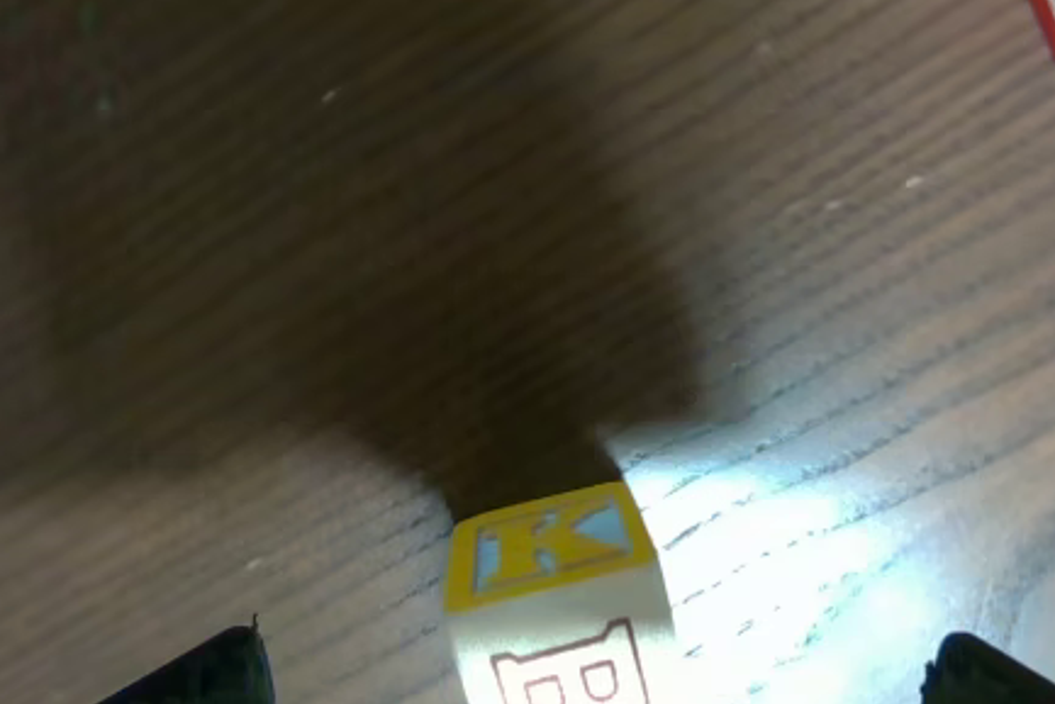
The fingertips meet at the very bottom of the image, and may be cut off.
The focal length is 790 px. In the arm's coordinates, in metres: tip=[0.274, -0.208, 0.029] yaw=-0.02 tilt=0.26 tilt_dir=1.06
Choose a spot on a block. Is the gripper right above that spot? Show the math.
Block: pixel (571, 661)
Where the gripper would land: (584, 633)
Error right in the picture ~ -0.002 m
Error up in the picture ~ -0.004 m
Picture right, in the arm's axes = (cos(yaw), sin(yaw)) = (cos(-0.02), sin(-0.02)) = (1.000, -0.020)
Picture up, in the arm's axes = (-sin(yaw), cos(yaw)) = (0.020, 1.000)
Move = error right * picture right + error up * picture up = -0.002 * (1.000, -0.020) + (-0.004) * (0.020, 1.000) = (-0.002, -0.004) m
Target = tip + move = (0.274, -0.208) + (-0.002, -0.004) = (0.272, -0.212) m
Length of the move = sqrt((-0.002)**2 + (-0.004)**2) = 0.004 m
Lined up (within 0.02 m)? 0.004 < 0.02, so yes
